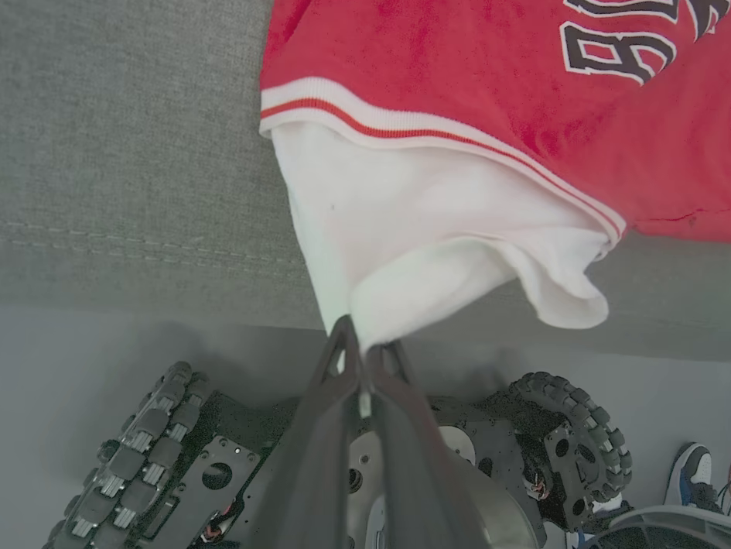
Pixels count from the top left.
range to point (17, 224) (cm) = 13.6
viewer distance to point (139, 112) (cm) = 13.9
farther item, point (247, 454) vs point (479, 123) = point (247, 454)
depth at point (262, 265) (cm) = 17.0
point (139, 112) to point (479, 123) straight line (cm) = 13.2
straight-line distance point (17, 224) to point (348, 190) (cm) = 12.3
